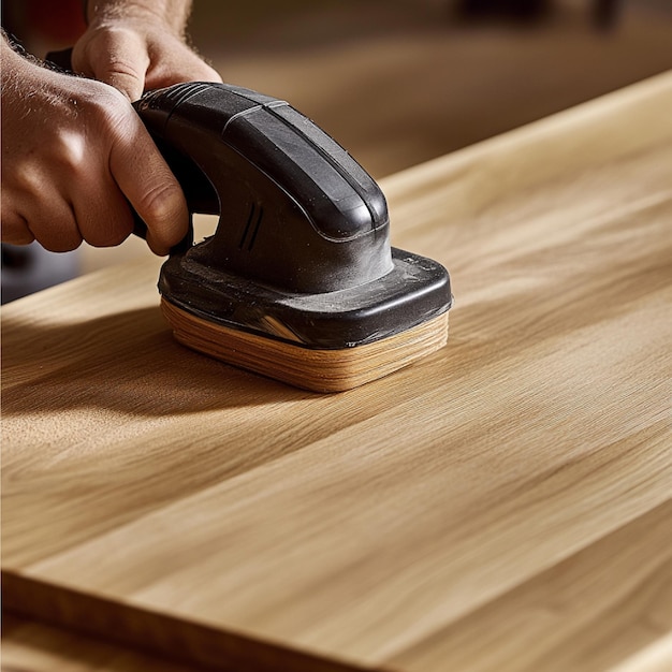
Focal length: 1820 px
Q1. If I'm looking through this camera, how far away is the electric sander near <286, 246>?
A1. The electric sander near <286, 246> sits about 85.2 centimetres away.

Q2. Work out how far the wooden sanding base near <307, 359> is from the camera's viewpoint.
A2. That's 84.7 centimetres.

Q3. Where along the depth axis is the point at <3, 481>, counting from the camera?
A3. Approximately 78.2 centimetres.

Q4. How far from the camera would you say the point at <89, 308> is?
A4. Roughly 95.5 centimetres from the viewpoint.

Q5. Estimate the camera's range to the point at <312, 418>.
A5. Roughly 83.0 centimetres.

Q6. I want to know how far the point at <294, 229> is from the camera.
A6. Looks like 84.5 centimetres.

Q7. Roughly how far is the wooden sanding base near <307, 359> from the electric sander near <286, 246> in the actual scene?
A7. Around 5.4 centimetres, point to point.

